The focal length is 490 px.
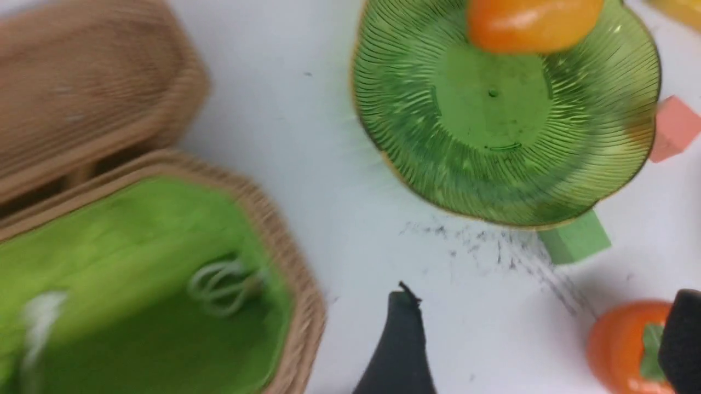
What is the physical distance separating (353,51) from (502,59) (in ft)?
0.46

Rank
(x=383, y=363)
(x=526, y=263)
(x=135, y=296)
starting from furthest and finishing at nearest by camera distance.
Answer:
(x=526, y=263), (x=135, y=296), (x=383, y=363)

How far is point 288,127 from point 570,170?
9.91 inches

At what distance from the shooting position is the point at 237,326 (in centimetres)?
37.8

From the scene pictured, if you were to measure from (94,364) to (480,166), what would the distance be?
350 mm

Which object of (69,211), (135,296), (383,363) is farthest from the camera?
(135,296)

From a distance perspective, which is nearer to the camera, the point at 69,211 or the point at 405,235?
the point at 69,211

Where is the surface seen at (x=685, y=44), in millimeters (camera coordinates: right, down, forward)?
(323, -154, 480)

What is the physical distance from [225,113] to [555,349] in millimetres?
350

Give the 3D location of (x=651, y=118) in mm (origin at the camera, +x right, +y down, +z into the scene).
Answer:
(251, -71, 418)

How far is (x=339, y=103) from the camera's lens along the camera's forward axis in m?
0.46

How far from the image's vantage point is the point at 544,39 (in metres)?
0.42

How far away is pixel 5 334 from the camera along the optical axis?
1.162 ft

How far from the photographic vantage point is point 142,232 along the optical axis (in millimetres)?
363

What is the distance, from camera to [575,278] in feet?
1.38

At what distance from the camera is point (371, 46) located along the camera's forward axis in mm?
438

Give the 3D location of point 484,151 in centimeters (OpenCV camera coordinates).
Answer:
(12.0, -4.7, 44.9)

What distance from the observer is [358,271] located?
0.42 metres

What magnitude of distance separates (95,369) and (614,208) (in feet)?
1.46

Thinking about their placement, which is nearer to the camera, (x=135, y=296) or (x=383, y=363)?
(x=383, y=363)

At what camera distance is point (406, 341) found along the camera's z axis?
90 mm

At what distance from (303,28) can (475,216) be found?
0.800 feet
